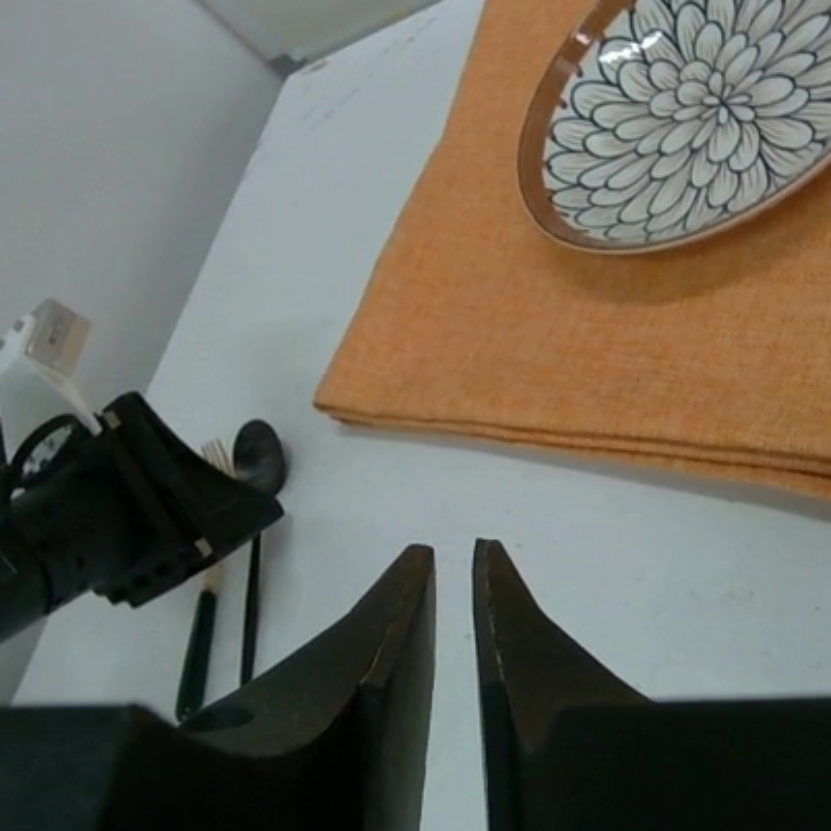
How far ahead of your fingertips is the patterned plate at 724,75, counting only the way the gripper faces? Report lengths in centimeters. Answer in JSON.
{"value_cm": 31}
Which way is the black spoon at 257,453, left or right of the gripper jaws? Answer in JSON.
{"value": "left"}
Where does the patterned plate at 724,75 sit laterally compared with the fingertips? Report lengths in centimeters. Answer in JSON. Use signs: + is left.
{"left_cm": -12}
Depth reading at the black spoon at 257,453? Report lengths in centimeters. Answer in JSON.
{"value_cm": 53}
